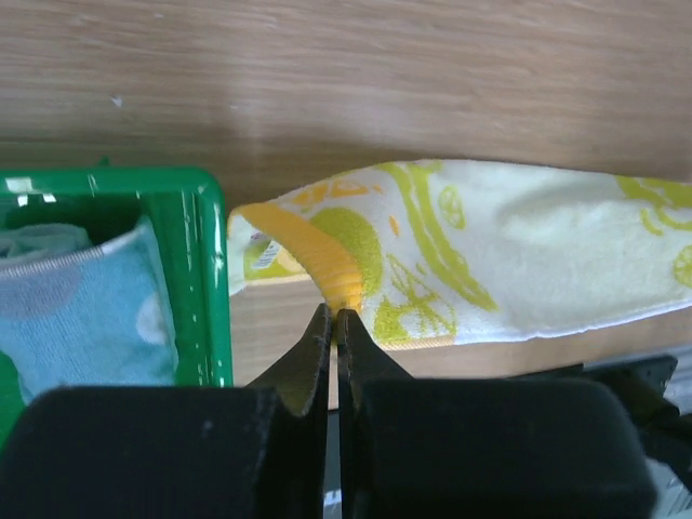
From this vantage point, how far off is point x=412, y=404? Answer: 3.3 cm
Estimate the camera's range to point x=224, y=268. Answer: 24.4 cm
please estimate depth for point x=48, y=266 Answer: 21.2 cm
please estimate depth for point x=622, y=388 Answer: 49.7 cm
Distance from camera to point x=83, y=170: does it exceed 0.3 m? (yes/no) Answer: no
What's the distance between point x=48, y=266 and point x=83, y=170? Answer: 5.3 cm
